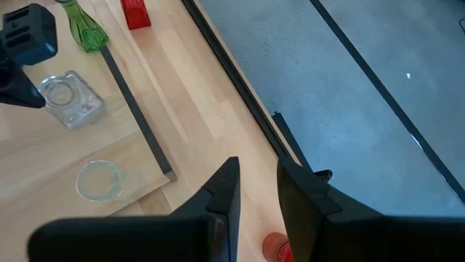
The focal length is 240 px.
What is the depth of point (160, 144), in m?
0.48
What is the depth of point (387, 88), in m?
1.68
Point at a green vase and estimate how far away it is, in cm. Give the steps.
Pixel: (89, 35)
Opposite edges: (71, 30), (88, 15)
Apparent span = √((88 − 71)² + (30 − 15)²) = 23 px
Physical span ≈ 4.8 cm
Depth = focal length × physical span / apparent span = 240 × 4.8 / 23 = 50.1 cm
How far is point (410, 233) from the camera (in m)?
0.04
